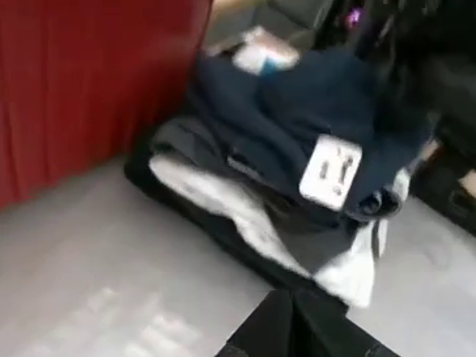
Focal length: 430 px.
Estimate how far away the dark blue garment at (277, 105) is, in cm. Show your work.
True size ≈ 21.8 cm
Opposite edges: (195, 66), (403, 166)
Size in pixels = sqrt((403 - 195)^2 + (166 - 66)^2) = 231 px
Depth = focal length * true size / size in pixels = 430 * 21.8 / 231 = 40.6 cm
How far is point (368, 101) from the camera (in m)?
0.397
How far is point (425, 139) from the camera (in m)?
0.405
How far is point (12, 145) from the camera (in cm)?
31.9
